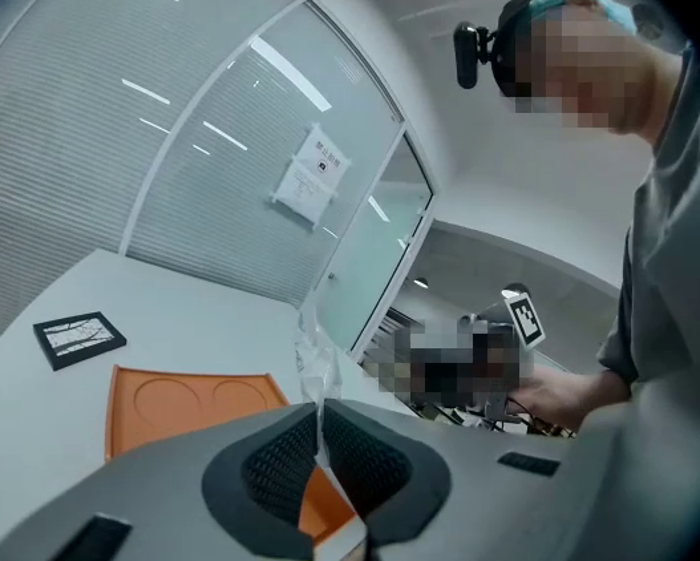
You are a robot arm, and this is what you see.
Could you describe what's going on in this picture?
A gripper's dark textured fingers are holding something thin and clear, like plastic film, over a white table with an orange tray and a small black-framed picture. On the right, a person with a camera mounted on their head stands with an arm reaching forward. Behind them are glass partitions with paper signs taped up, and parts of the image are pixelated.

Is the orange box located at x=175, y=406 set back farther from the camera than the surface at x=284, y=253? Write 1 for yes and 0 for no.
0

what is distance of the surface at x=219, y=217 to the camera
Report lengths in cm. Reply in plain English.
The surface at x=219, y=217 sits about 77.7 centimeters away.

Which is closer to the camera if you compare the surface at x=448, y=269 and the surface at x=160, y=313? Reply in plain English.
The nearer one is the surface at x=160, y=313.

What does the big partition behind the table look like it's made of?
It looks like glass panels, with a pattern of fine horizontal lines across them.

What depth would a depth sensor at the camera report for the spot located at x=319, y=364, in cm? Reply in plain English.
The camera is 11.3 centimeters from the spot located at x=319, y=364.

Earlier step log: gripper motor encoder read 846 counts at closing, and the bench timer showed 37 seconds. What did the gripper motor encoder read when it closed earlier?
The encoder read 846 counts at closing.

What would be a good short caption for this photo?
Gripper holding clear film above a table

